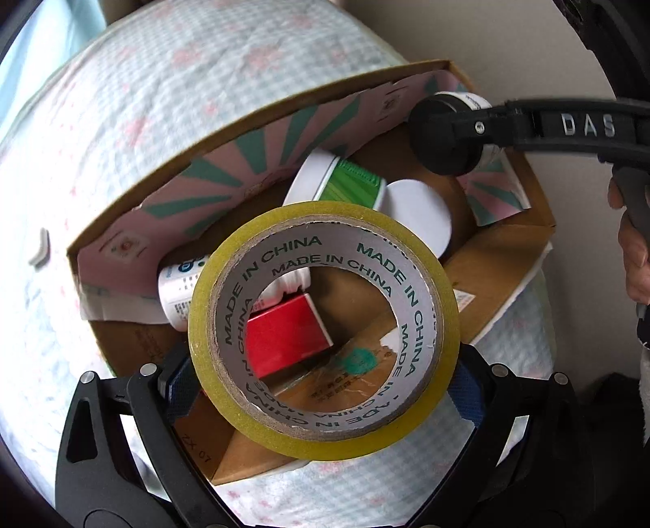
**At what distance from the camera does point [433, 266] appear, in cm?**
About 9.2 centimeters from the camera.

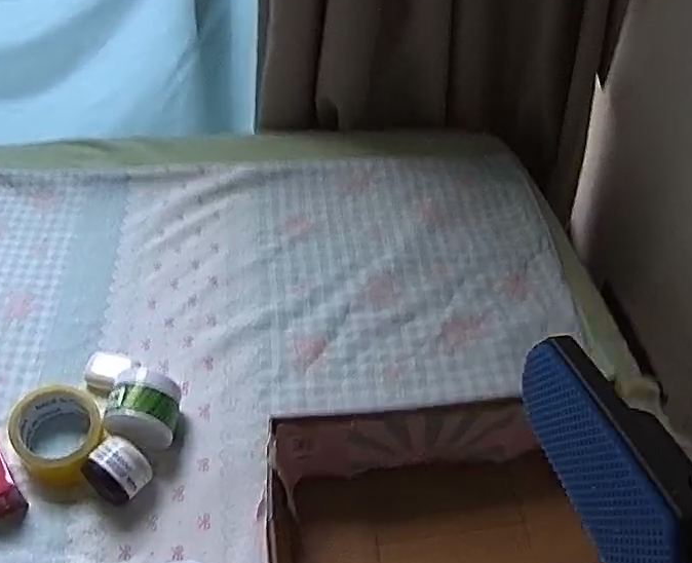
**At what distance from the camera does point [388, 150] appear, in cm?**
About 93.1 centimeters from the camera.

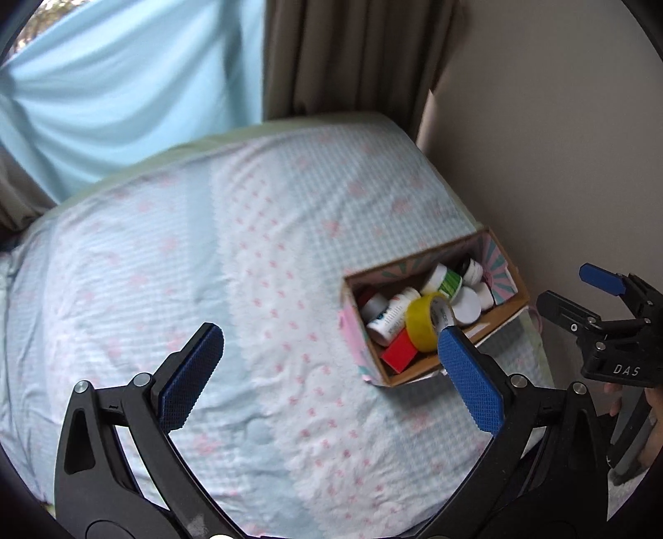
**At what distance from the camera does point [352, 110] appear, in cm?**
About 74.7 centimeters from the camera.

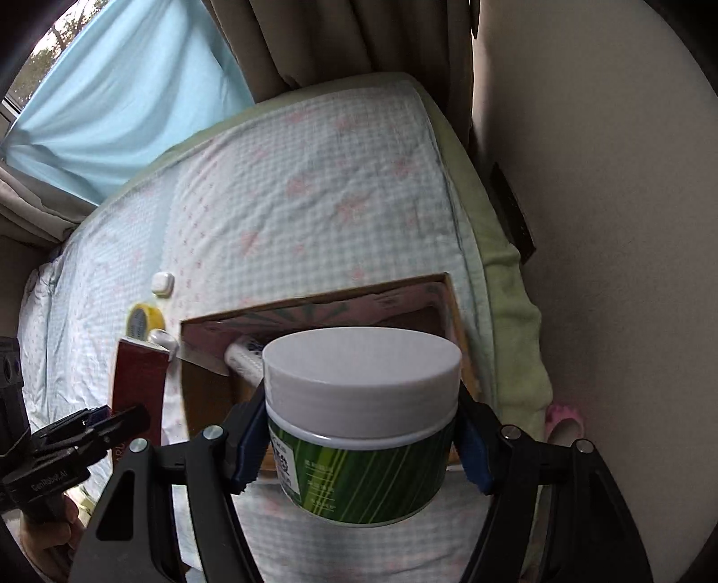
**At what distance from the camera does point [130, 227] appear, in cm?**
About 50.0 centimeters from the camera.

